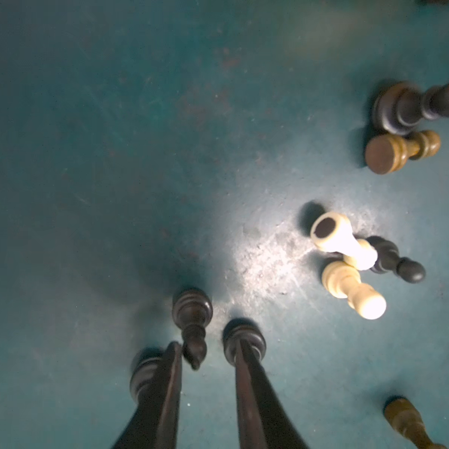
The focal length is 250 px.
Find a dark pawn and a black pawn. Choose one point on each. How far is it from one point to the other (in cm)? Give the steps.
Dark pawn: pixel (409, 270), depth ≈ 10.2 cm
Black pawn: pixel (192, 312), depth ≈ 11.2 cm
Offset across the image ≈ 9.1 cm
Depth offset = 11.2 − 10.2 = 1.0 cm
Total distance = √(offset across the image² + depth offset²) = √(9.1² + 1.0²) = 9.2 cm
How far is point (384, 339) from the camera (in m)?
0.133
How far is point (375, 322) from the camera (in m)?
0.131
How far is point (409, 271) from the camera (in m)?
0.102
